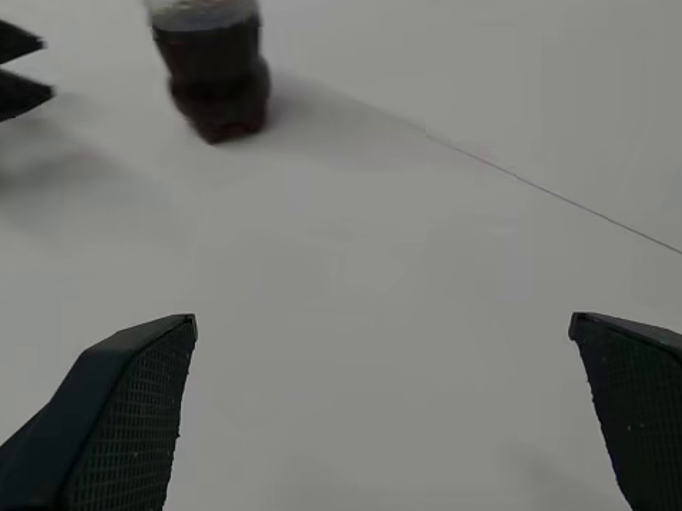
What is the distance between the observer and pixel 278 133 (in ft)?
1.13

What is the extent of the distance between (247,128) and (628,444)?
0.30m

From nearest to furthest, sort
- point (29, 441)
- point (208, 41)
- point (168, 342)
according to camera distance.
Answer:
point (29, 441), point (168, 342), point (208, 41)

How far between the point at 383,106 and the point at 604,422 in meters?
0.29

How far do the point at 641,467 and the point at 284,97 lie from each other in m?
0.33

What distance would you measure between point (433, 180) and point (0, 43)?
27.2 centimetres

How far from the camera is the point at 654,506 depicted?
0.251 feet

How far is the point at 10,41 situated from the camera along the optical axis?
0.34 meters

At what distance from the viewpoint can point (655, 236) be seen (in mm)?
274

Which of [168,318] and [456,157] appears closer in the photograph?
[168,318]

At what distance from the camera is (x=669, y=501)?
73 millimetres

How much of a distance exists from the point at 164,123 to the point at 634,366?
32.8 cm

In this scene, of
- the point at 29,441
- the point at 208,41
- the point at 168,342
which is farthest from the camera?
the point at 208,41

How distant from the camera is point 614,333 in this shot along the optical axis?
89 millimetres

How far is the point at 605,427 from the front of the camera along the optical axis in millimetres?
90

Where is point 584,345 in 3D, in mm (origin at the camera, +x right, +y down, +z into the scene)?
(43, 16, 99)

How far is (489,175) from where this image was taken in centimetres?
30.6

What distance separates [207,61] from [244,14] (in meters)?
0.03

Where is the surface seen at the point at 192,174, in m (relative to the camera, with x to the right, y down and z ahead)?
(-0.085, -0.046, 0.321)

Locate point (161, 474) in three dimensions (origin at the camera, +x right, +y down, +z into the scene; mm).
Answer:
(-27, 33, 81)

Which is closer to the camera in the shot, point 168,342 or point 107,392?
point 107,392

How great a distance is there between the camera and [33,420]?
0.06 meters
